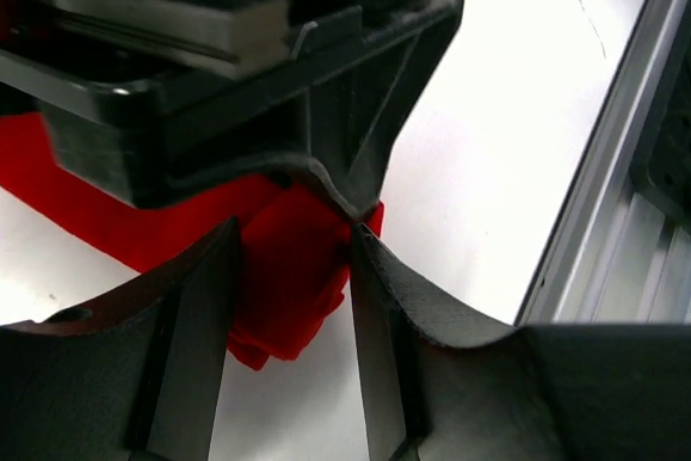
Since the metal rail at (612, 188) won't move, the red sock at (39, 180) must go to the right in the image to meet it.
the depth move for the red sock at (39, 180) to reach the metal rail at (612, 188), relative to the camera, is farther
